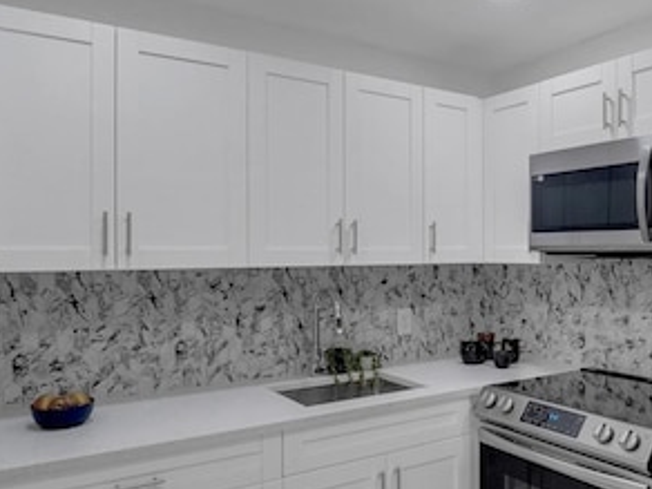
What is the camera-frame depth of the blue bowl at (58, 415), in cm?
209.6
